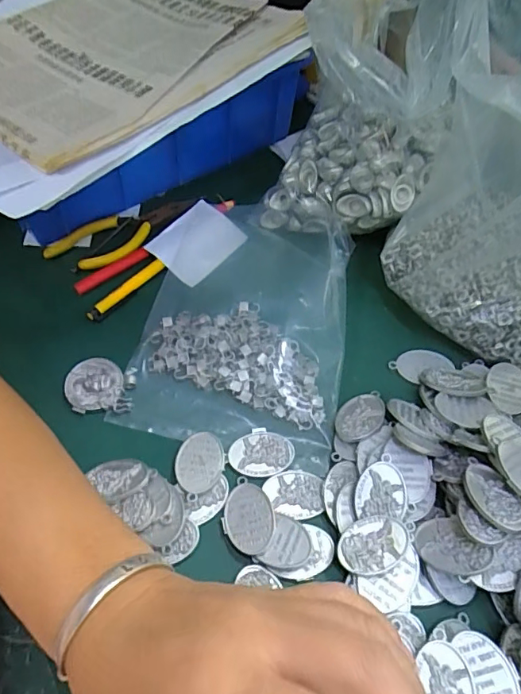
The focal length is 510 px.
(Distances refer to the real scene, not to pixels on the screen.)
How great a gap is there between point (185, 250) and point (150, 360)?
10.5 cm

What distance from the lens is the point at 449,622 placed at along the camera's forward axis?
0.28m

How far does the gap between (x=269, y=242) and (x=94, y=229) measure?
149 millimetres

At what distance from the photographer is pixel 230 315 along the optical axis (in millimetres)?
383

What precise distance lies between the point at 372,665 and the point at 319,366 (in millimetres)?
222

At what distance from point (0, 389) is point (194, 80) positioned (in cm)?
27.4

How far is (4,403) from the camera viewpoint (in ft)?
0.82

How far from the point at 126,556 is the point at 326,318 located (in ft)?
0.74

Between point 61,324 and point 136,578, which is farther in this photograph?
point 61,324

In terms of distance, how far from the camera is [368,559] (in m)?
0.29

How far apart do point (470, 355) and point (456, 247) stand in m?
0.08

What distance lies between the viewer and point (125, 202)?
42.7 centimetres

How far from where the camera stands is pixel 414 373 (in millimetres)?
373

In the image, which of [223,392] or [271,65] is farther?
[271,65]

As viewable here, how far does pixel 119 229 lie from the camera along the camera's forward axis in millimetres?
425

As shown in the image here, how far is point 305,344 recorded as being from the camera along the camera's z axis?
0.38m

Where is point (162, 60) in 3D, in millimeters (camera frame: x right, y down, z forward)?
(-77, -226, 396)

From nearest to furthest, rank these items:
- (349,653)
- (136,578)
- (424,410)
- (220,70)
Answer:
(349,653) < (136,578) < (424,410) < (220,70)

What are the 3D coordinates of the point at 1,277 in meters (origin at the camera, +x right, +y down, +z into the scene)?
(-0.208, -0.056, 0.402)

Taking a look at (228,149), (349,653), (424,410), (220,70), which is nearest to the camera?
(349,653)

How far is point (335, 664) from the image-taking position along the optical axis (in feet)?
0.51

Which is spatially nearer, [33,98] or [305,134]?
[33,98]

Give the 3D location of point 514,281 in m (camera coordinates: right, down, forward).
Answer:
(0.175, -0.045, 0.356)
